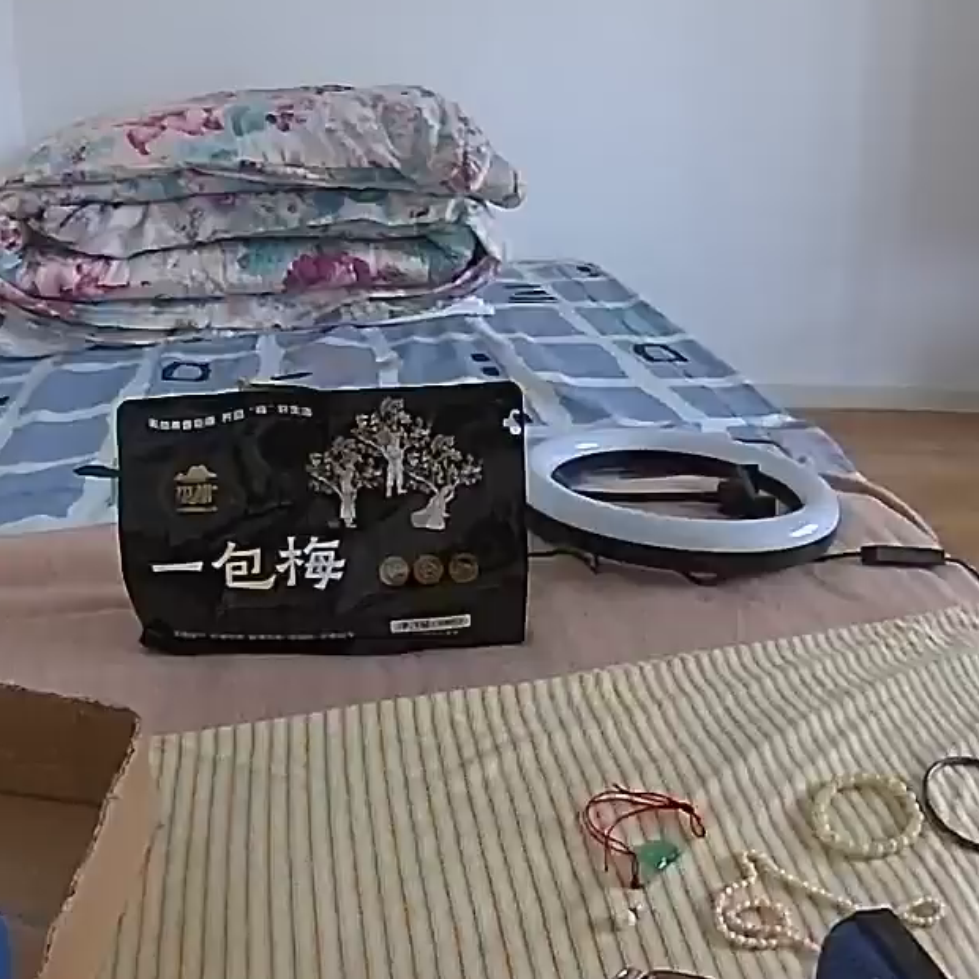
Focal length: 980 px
Q: If a crop mistakenly cut the part of the black snack bag at <283, 517> out of the photo, which half was removed, left or right?
A: left
Q: Suppose the lens faces north horizontally: is the black snack bag at <283, 517> more to the east or west of the image centre?
A: west
